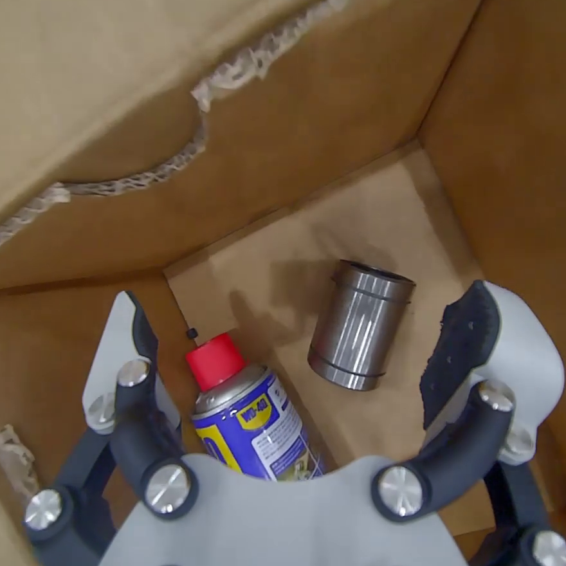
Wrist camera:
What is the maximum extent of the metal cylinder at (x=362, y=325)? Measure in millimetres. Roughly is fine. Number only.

71

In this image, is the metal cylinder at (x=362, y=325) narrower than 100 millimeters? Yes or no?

Yes.

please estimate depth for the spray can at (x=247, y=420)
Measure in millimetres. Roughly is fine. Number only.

185

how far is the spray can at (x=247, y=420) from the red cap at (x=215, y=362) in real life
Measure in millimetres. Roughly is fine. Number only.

43

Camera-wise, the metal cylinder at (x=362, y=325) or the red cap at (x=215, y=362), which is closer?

metal cylinder

